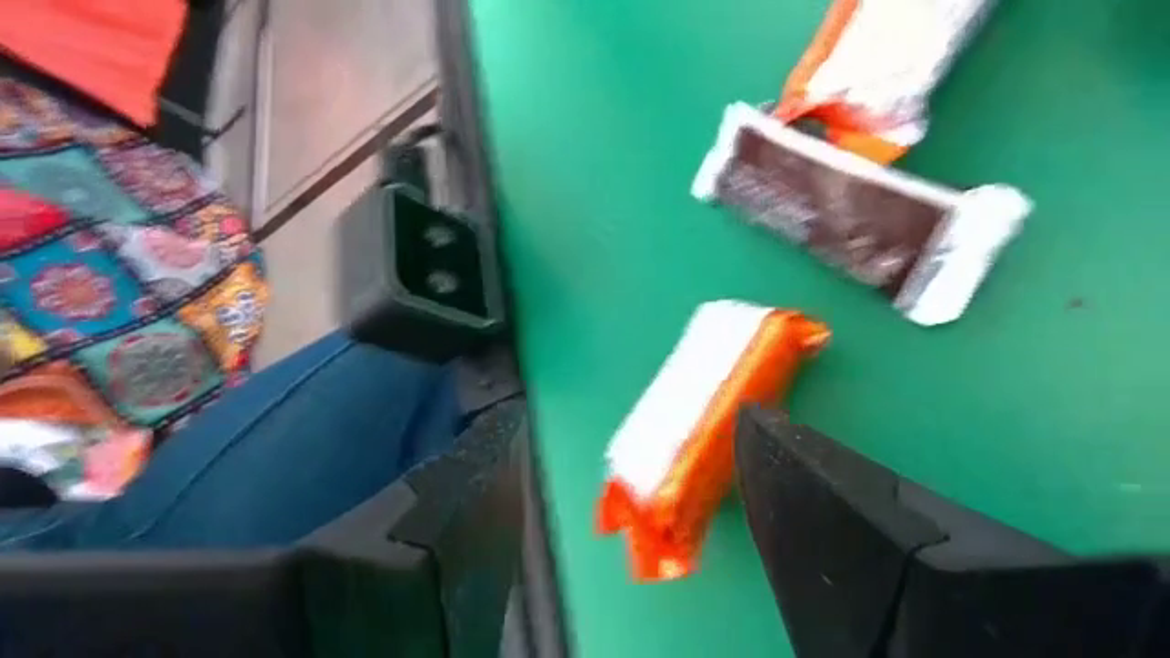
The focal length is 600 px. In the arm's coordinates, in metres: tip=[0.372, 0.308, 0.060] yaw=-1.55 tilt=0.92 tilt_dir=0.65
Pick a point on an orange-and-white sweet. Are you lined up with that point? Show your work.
Orange-and-white sweet: at (704, 430)
Where the gripper would land, going straight down: (701, 447)
Error right in the image ≈ 0.000 m
Error up in the image ≈ 0.004 m
Image right, in the arm's axes = (cos(yaw), sin(yaw)) = (cos(-1.55), sin(-1.55)) = (0.021, -1.000)
Image up, in the arm's axes = (-sin(yaw), cos(yaw)) = (1.000, 0.021)
Move = error right · image right + error up · image up = 0.000 · (0.021, -1.000) + 0.004 · (1.000, 0.021) = (0.004, 0.000) m
Target = tip + move = (0.372, 0.308) + (0.004, 0.000) = (0.376, 0.308) m
Distance to move = √(0.004² + 0.000²) = 0.004 m
Lined up (within 0.02 m)? 0.004 < 0.02, so yes
